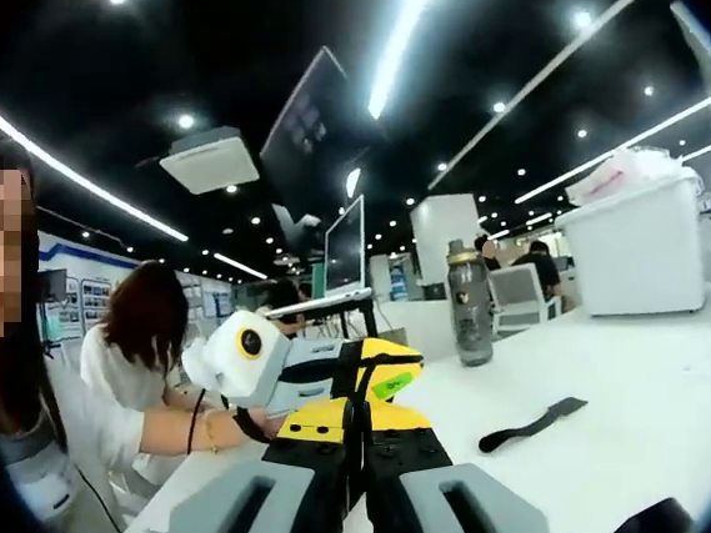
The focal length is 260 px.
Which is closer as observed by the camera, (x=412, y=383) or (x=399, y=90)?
(x=412, y=383)

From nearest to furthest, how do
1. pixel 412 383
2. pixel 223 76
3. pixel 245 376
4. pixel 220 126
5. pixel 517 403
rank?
pixel 245 376
pixel 517 403
pixel 412 383
pixel 223 76
pixel 220 126

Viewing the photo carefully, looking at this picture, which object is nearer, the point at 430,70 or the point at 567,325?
the point at 567,325

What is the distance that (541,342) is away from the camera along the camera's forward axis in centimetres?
45.1

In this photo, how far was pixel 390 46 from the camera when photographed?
1.413 m

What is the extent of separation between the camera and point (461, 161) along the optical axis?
3874mm

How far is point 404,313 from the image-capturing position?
2.095 m

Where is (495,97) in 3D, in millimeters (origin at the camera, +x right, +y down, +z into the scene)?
(1643, -2033, 2351)

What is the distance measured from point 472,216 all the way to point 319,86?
4.952m

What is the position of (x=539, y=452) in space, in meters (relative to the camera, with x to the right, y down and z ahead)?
(0.163, 0.166, 0.148)

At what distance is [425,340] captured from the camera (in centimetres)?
199.7

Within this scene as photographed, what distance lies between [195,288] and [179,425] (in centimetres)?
617.1

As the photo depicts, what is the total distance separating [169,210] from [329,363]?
474.7 cm

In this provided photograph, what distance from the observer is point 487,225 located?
17.761 ft

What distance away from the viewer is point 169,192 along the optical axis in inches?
125.05

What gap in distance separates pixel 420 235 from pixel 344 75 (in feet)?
15.165

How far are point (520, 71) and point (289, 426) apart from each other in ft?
10.826

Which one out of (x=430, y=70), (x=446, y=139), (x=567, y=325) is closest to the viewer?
(x=567, y=325)

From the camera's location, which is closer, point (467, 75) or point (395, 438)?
point (395, 438)

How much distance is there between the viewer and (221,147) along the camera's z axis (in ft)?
7.461

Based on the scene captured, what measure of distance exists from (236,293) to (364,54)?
17.932 ft

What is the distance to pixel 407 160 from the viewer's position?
3793mm

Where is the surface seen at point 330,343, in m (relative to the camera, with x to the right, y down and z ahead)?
(-0.023, 0.069, 0.229)
